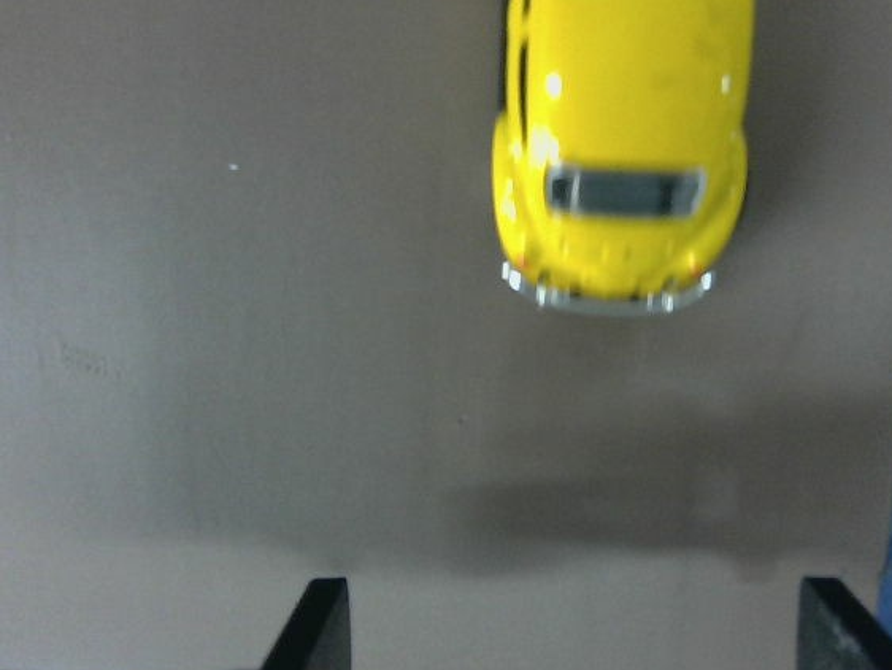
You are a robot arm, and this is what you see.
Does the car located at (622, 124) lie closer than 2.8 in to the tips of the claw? No
